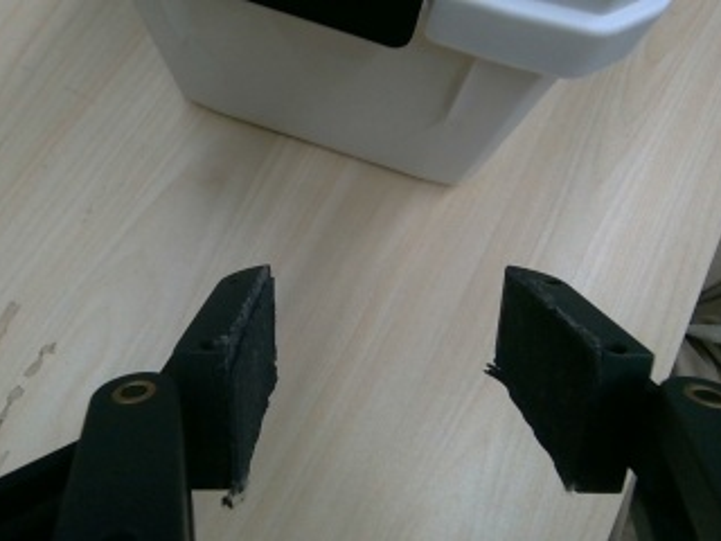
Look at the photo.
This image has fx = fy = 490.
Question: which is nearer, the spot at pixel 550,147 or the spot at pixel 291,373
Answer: spot at pixel 291,373

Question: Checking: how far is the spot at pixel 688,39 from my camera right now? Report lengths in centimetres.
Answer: 28.3

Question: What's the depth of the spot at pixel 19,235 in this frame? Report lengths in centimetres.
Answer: 23.0

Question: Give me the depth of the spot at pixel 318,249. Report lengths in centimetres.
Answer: 23.9

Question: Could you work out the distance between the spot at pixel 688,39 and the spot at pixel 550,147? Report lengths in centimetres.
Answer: 11.2

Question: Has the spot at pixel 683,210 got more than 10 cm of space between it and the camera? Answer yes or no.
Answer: Yes.

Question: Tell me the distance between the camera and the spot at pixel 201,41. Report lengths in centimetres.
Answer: 18.3

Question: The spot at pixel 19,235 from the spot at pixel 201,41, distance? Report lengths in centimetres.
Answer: 13.5

